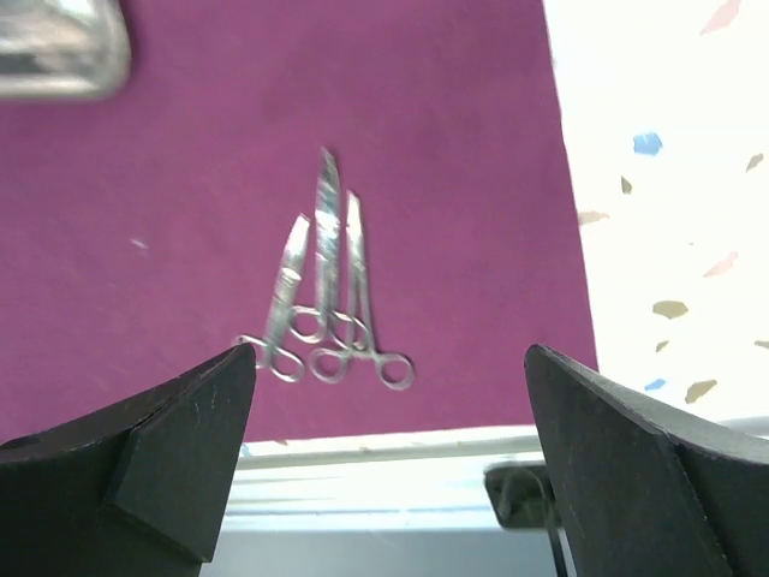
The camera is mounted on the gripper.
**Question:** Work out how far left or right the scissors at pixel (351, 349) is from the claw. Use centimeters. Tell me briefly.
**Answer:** My estimate is 2.8 centimeters left.

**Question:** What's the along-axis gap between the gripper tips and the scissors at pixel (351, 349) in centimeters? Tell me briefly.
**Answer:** 9.8 centimeters ahead.

